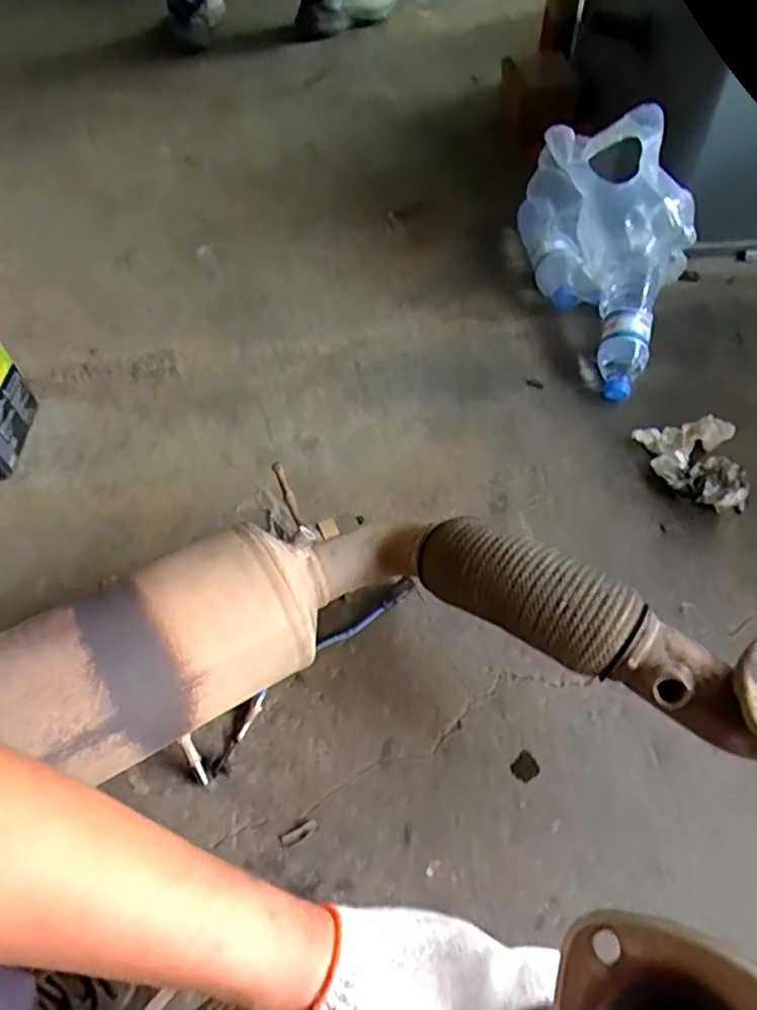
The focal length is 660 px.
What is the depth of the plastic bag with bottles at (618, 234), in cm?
89.8
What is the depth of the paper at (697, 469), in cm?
78.7
